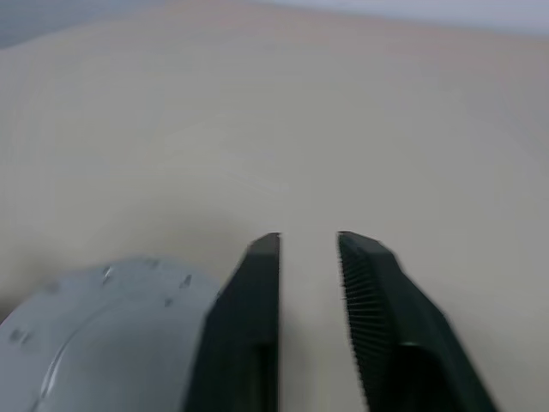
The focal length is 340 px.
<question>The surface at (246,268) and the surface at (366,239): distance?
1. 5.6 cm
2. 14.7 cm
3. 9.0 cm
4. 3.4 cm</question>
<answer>4.</answer>
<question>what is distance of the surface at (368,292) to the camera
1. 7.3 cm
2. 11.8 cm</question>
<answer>1.</answer>
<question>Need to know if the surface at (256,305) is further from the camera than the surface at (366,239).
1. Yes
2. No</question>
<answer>2.</answer>
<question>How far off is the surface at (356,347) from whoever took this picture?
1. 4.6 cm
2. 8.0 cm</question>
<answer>2.</answer>
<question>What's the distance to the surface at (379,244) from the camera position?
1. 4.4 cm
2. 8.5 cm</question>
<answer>2.</answer>
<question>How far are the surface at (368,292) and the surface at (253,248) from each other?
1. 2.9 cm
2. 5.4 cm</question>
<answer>1.</answer>
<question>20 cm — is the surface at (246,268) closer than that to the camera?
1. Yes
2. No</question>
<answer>1.</answer>
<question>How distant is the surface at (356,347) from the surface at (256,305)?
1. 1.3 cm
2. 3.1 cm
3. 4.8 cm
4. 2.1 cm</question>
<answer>2.</answer>
